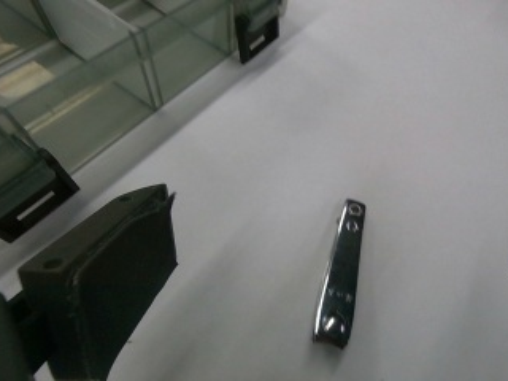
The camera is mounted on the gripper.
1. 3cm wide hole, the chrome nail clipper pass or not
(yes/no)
Yes
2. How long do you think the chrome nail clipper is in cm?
5.6
